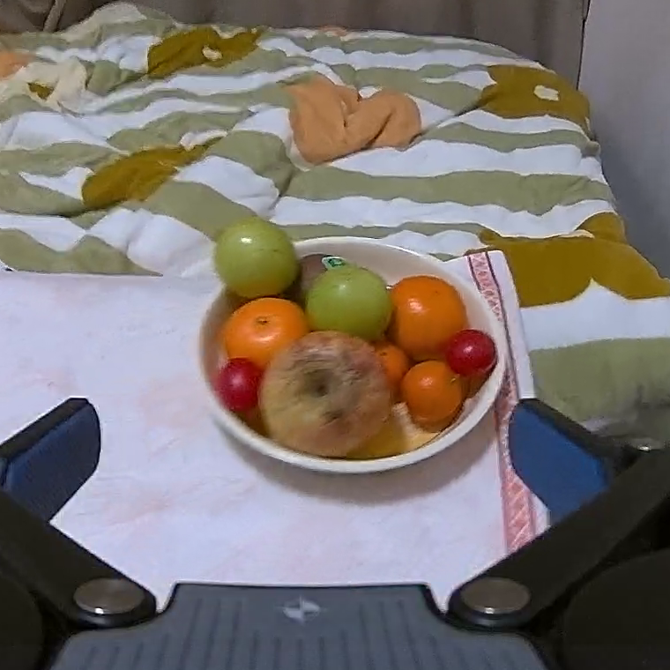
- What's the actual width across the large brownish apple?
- 7.3 cm.
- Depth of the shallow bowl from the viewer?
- 36.5 cm.
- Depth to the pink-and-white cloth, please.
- 44.7 cm.
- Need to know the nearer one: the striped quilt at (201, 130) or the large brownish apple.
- The large brownish apple.
